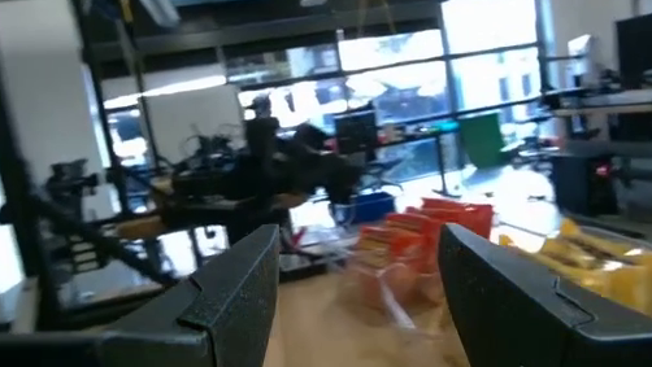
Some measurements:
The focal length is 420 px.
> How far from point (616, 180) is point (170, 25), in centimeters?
Approximately 433.5 cm.
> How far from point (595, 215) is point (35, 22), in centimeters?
Approximately 482.6 cm.
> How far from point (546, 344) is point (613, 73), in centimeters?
Approximately 432.7 cm.
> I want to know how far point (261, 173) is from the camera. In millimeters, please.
Approximately 727 mm.
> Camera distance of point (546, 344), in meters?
Depth: 0.066 m.
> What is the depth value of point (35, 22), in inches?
The camera is 134.5 in from point (35, 22).
